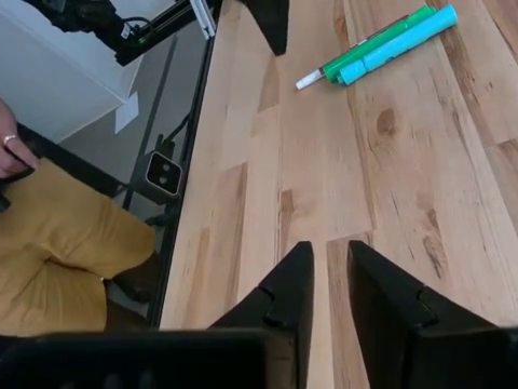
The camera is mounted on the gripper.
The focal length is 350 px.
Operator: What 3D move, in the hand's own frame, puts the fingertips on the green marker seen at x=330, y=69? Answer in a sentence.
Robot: The TCP reaches the green marker seen at x=330, y=69 after a tool-frame translation of 0.022 metres to the right, 0.050 metres up and 0.296 metres forward.
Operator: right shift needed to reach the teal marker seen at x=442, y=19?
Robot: yes
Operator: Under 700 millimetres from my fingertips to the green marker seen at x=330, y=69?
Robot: yes
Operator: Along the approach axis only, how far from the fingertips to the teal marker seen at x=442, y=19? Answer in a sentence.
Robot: The remaining forward travel before the fingers are even with the teal marker seen at x=442, y=19 is 0.264 metres.
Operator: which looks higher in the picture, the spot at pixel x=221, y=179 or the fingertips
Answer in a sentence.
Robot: In the picture, the spot at pixel x=221, y=179 appears higher than the fingertips.
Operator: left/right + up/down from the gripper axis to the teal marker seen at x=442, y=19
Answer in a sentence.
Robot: The sideways and vertical offset from the gripper's axis to the teal marker seen at x=442, y=19 is 0.122 metres to the right and 0.094 metres up.
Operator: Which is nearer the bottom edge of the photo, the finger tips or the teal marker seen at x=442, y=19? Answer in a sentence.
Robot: The finger tips are closer to the bottom edge than the teal marker seen at x=442, y=19.
